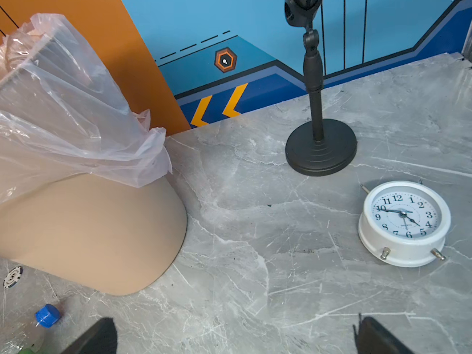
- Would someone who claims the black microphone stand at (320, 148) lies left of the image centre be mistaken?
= yes
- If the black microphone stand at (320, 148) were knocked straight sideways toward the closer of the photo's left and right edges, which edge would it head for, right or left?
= right
